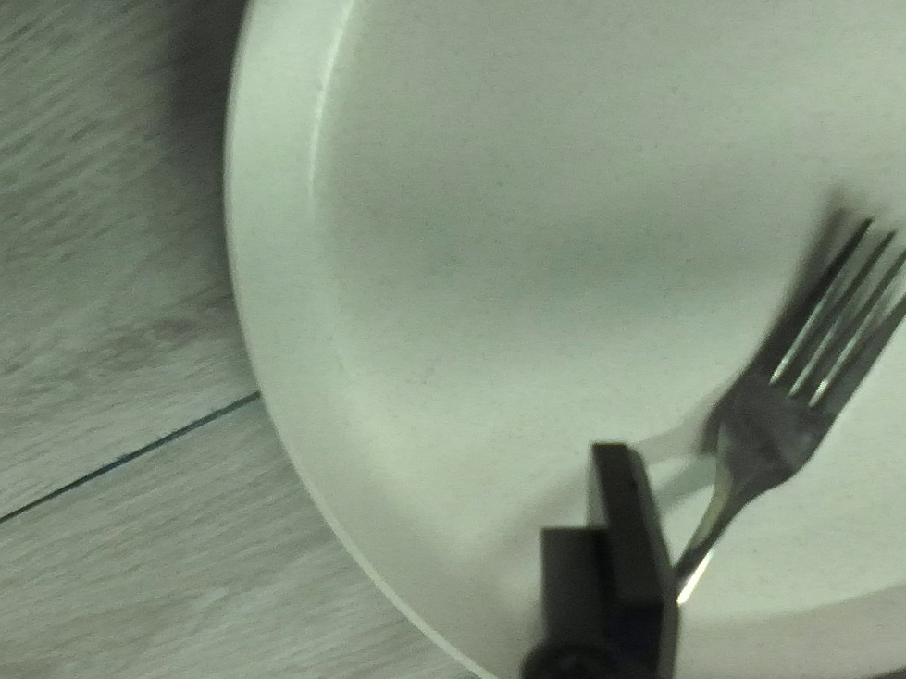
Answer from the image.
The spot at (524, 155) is 0.0 in above the work surface.
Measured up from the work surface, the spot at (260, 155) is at 0.8 in.
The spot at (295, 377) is 0.7 in above the work surface.
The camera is 9.4 in above the work surface.
